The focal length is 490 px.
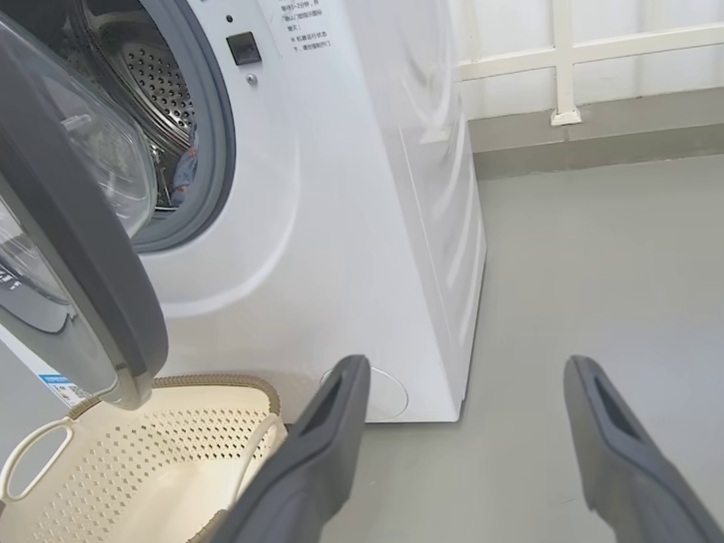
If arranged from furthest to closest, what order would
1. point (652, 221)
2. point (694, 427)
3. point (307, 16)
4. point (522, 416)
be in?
point (652, 221) → point (522, 416) → point (694, 427) → point (307, 16)

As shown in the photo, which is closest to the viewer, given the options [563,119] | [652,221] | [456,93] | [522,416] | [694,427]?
[694,427]

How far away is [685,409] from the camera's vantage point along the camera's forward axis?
511 mm

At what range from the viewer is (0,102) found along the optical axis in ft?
0.755

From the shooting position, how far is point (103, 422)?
25.83 inches

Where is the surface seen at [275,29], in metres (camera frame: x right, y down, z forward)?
(-0.061, -0.175, 0.375)

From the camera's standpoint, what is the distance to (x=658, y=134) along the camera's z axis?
39.97 inches

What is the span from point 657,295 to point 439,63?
0.469 m

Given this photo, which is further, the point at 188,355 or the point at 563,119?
the point at 563,119

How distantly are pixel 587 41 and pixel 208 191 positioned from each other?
0.987 metres

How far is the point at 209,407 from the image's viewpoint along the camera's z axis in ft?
2.082

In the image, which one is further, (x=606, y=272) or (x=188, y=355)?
(x=606, y=272)

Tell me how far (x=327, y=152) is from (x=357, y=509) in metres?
0.391

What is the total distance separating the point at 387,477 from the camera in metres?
0.576

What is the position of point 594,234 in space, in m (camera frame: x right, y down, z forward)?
(0.445, -0.073, 0.885)

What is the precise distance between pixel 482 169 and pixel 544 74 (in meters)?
0.280

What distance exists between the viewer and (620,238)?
0.848 metres

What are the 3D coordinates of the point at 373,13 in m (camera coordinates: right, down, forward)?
(0.011, -0.207, 0.404)

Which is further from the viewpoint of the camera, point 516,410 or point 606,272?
point 606,272

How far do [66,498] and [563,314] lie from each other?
686mm

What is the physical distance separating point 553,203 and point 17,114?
97.9 centimetres

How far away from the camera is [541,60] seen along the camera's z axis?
1.079 m

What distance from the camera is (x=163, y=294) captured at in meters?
0.597
